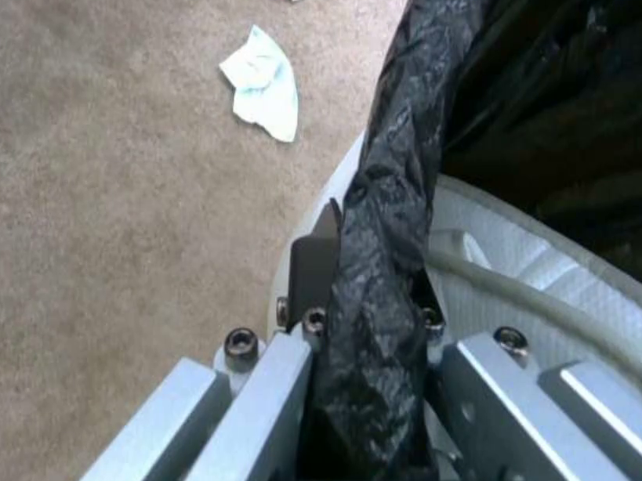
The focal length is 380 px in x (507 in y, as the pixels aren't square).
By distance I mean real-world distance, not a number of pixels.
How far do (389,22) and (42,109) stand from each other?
549mm

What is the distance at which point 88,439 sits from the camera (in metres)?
0.35

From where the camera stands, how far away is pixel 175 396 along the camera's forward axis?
0.261 ft

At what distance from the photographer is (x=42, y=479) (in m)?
0.33

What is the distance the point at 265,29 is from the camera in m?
0.58

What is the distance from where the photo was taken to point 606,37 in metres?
0.17

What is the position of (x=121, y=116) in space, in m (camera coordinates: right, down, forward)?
(-0.240, -0.112, 0.451)

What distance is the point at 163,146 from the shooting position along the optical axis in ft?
1.52

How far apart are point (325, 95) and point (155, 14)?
253 mm

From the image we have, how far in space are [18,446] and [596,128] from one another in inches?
17.80

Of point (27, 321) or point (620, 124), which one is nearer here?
point (620, 124)

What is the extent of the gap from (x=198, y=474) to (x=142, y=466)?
0.01 meters

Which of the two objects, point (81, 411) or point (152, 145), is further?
point (152, 145)

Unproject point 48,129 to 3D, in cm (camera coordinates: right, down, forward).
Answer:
(-30.3, -9.3, 41.4)

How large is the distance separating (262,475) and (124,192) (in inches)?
16.49

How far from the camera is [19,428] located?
33.0 centimetres

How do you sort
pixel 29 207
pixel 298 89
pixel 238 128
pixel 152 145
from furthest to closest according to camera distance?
pixel 298 89, pixel 238 128, pixel 152 145, pixel 29 207

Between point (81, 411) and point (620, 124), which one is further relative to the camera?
point (81, 411)

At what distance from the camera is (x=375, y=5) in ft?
2.27

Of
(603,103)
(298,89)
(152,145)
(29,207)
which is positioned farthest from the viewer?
(298,89)

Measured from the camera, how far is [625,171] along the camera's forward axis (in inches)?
7.29

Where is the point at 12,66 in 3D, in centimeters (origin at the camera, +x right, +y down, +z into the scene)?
(-35.1, -14.8, 42.1)

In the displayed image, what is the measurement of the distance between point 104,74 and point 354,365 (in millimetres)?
490
